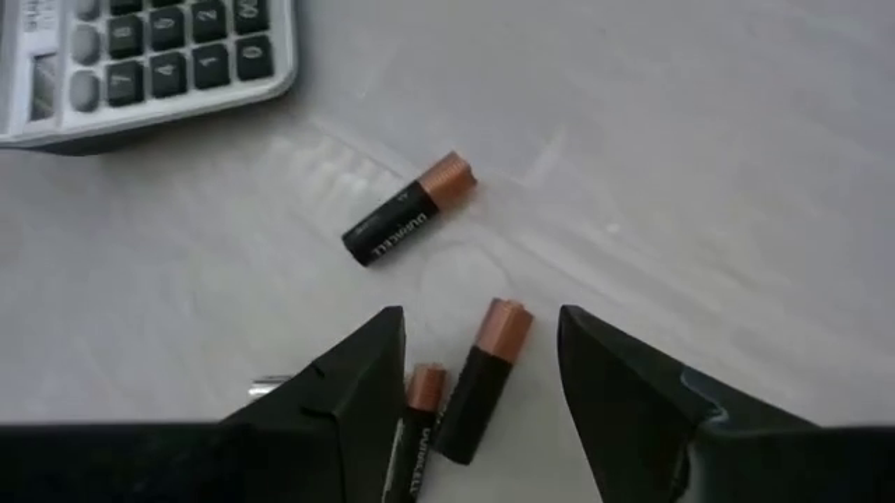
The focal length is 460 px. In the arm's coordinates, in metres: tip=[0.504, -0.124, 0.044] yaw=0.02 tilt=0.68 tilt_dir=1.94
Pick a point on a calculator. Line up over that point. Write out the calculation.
Calculator: pixel (141, 63)
Where the gripper would land: (508, 340)
Error right in the picture ≈ -0.141 m
Error up in the picture ≈ 0.111 m
Picture right, in the arm's axes = (cos(yaw), sin(yaw)) = (cos(0.02), sin(0.02)) = (1.000, 0.020)
Picture up, in the arm's axes = (-sin(yaw), cos(yaw)) = (-0.020, 1.000)
Move = error right · picture right + error up · picture up = -0.141 · (1.000, 0.020) + 0.111 · (-0.020, 1.000) = (-0.143, 0.108) m
Target = tip + move = (0.504, -0.124) + (-0.143, 0.108) = (0.361, -0.016) m
Length of the move = √((-0.143)² + 0.108²) = 0.179 m
Lined up already (within 0.02 m)? 0.179 ≥ 0.02, so no
